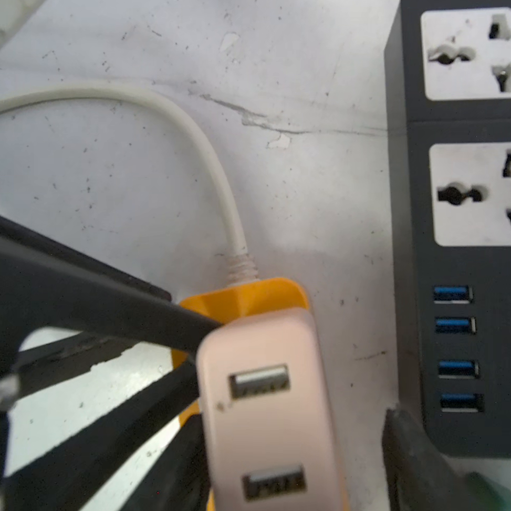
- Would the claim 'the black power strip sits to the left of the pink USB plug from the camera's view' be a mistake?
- yes
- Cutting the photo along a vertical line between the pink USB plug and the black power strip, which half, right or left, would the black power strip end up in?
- right
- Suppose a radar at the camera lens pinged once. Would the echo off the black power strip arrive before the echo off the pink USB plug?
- no
